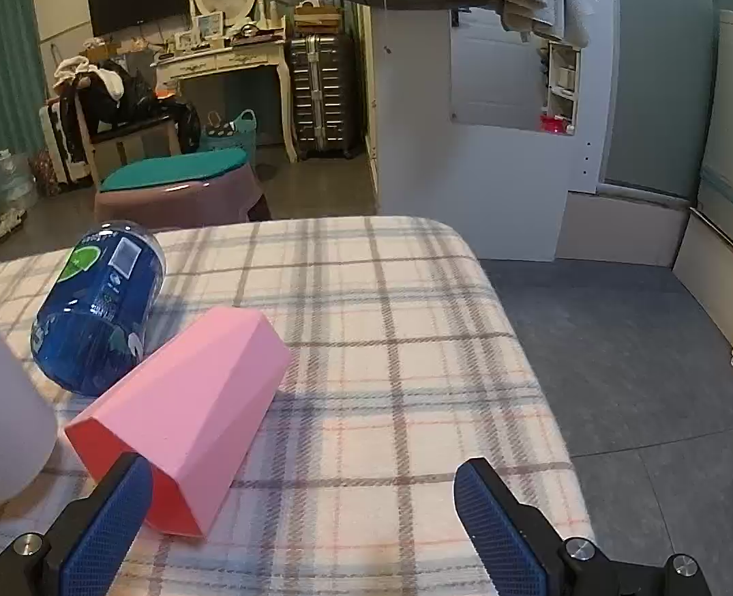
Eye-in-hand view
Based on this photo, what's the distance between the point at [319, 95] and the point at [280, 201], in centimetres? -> ~71.7 centimetres
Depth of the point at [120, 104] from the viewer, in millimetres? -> ~1443 millimetres
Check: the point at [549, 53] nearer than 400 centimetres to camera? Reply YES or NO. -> YES
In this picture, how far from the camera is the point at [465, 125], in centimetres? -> ~109.4 centimetres
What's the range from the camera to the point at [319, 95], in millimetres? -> ~2052 millimetres
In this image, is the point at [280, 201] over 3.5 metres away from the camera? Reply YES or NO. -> NO
